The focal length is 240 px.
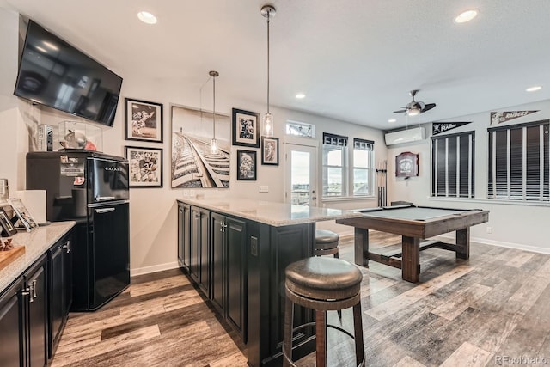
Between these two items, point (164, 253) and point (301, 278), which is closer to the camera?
point (301, 278)

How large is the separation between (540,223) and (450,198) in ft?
4.71

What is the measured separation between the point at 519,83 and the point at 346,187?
3.30 meters

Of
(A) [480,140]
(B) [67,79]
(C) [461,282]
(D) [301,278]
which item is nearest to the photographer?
(D) [301,278]

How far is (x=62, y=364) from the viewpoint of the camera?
1680 mm

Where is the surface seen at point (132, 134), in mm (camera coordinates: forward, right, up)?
(3287, -1931, 665)

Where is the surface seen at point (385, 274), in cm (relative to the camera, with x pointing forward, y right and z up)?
(332, 151, -125)

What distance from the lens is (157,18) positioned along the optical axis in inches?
83.6

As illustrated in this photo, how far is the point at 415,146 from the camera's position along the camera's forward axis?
6.13m

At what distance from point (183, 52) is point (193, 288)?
2717mm

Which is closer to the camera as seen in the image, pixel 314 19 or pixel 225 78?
pixel 314 19

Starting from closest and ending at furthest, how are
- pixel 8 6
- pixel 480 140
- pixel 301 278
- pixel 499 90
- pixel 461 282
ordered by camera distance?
pixel 301 278 → pixel 8 6 → pixel 461 282 → pixel 499 90 → pixel 480 140

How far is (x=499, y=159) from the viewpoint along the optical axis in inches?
190

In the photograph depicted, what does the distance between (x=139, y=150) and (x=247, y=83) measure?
177 centimetres

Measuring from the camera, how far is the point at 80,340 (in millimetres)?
1938

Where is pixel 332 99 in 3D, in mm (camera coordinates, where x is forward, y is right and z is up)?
(4215, 995, 1466)

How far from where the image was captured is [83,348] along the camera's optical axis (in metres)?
1.85

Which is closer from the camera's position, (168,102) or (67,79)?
(67,79)

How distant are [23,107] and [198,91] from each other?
2.00 m

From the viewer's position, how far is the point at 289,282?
1386 millimetres

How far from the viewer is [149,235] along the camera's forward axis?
11.2 feet

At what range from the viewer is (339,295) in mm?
1273

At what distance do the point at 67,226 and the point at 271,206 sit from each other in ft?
5.80
